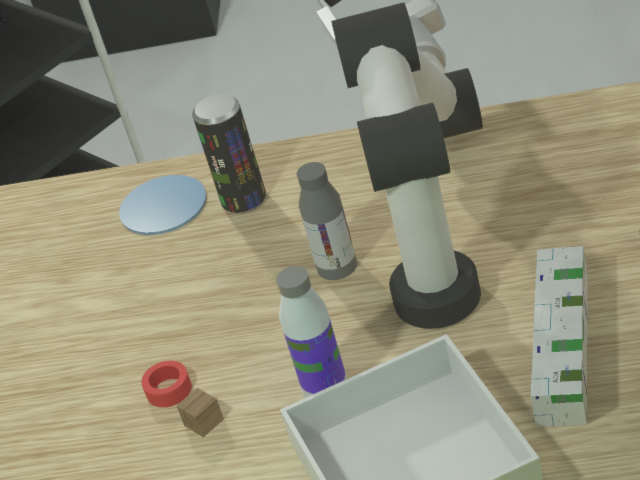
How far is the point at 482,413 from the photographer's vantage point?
1468mm

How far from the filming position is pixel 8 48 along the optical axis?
7.922ft

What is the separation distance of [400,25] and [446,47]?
1.76 metres

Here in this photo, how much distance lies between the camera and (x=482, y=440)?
4.739ft

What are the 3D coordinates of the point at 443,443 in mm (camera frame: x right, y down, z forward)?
(113, 187, 1452)

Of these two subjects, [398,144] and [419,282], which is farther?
[419,282]

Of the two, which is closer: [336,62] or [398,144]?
[398,144]

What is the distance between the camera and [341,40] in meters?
1.51

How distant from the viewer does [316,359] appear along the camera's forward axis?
1488mm

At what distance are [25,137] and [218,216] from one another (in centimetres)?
79.2

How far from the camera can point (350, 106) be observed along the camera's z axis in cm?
316.5

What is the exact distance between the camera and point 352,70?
1.52 m

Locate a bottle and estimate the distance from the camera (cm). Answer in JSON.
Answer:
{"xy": [308, 332], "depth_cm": 146.6}

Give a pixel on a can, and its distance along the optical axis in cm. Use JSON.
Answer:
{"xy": [229, 153], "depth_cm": 172.5}

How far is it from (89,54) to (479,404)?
2.23 m

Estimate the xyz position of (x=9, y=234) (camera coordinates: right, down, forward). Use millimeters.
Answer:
(-362, -6, 1848)

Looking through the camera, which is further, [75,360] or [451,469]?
[75,360]

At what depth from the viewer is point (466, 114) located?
1.69 m

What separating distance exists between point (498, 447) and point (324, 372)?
0.597 ft
